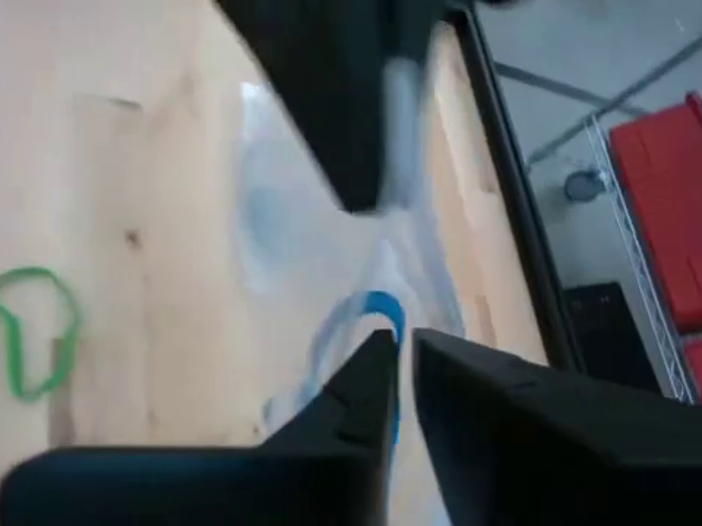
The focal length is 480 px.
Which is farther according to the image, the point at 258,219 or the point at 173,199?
the point at 258,219

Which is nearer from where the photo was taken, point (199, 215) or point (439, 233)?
point (199, 215)

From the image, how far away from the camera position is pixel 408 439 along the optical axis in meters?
0.312

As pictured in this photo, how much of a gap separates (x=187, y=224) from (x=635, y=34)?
3.130 m

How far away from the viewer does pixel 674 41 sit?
9.200 feet

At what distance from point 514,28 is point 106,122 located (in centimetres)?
215.5

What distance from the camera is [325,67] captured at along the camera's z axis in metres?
0.089

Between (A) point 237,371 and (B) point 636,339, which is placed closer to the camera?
(A) point 237,371

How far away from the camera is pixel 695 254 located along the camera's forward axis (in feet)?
3.533

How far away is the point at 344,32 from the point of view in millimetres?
84

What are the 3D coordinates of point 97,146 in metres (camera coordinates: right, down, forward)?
(-0.155, -0.071, 0.289)

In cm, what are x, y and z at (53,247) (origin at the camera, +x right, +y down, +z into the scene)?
(-16.2, -0.8, 25.8)

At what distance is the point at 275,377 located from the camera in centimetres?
28.8

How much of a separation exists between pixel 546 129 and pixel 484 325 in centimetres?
172.6

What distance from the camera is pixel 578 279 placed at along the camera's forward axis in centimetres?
161.2

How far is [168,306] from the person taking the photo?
0.275 metres

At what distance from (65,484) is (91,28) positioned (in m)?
0.363

